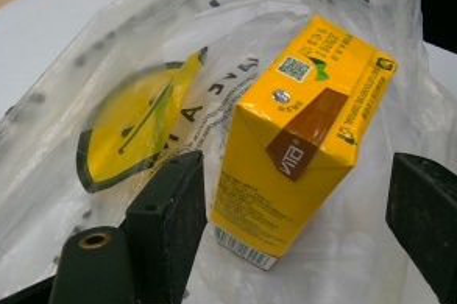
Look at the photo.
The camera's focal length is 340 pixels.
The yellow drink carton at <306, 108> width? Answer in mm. 40 mm
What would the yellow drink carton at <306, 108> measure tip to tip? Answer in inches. 4.7 in
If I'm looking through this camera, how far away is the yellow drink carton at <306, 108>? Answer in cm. 10.8 cm
